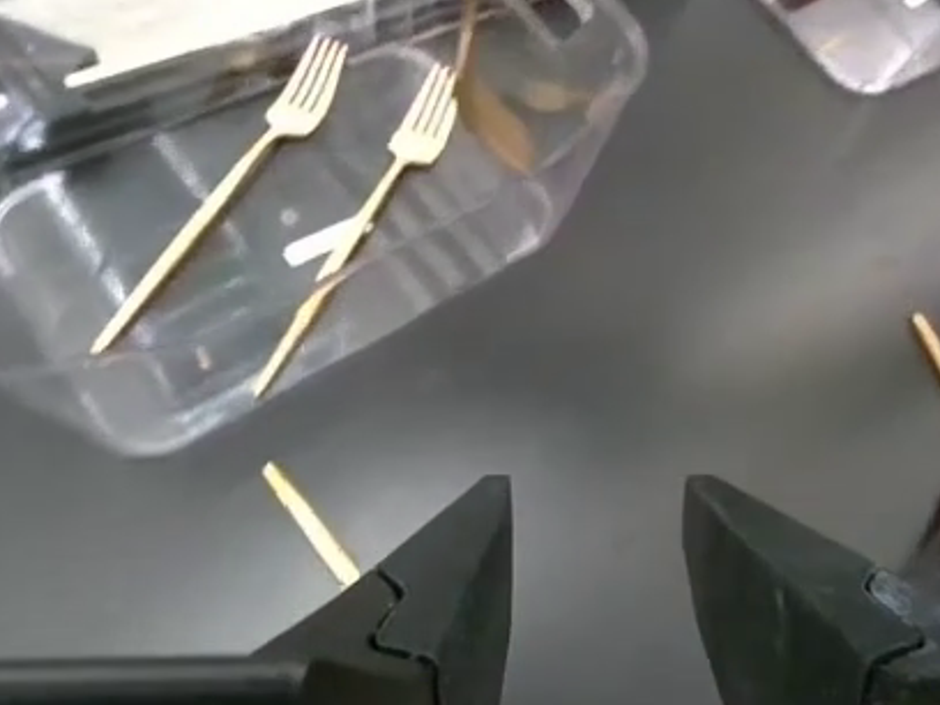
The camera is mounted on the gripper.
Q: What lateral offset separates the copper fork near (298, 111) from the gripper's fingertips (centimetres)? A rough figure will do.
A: Looks like 13 centimetres left.
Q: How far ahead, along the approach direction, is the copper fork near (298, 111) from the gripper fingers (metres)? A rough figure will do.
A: Roughly 0.29 metres.
